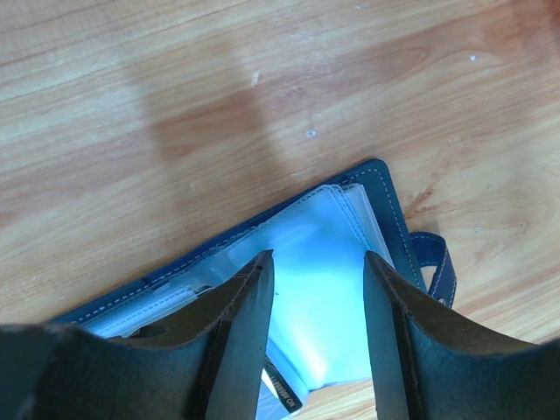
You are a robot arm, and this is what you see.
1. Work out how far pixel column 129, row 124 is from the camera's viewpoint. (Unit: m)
0.125 metres
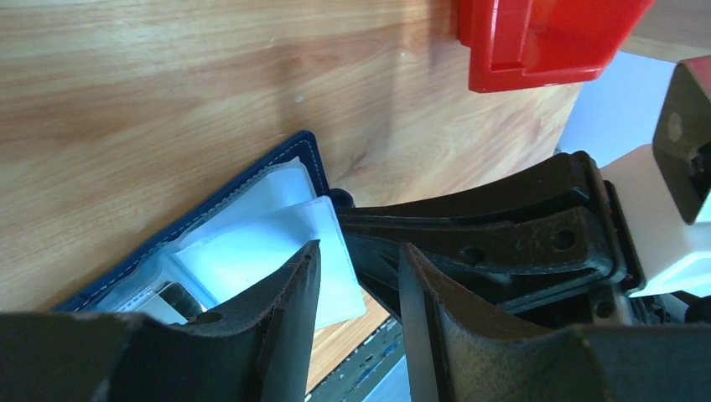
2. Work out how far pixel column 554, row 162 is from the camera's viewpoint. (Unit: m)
0.145 metres
